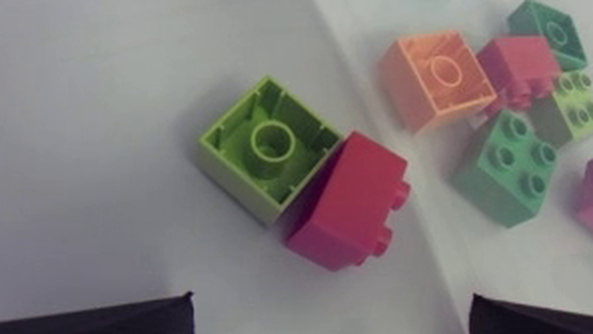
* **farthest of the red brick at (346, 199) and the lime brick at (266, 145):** The lime brick.
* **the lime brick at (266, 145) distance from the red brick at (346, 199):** 1.4 inches.
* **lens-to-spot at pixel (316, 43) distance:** 7.0 inches.
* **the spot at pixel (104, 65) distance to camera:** 6.0 inches.
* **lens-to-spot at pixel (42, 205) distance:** 5.1 inches.
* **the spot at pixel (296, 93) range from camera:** 6.6 inches.
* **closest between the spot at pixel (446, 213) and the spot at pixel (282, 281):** The spot at pixel (282, 281).
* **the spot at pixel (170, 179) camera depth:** 5.7 inches.
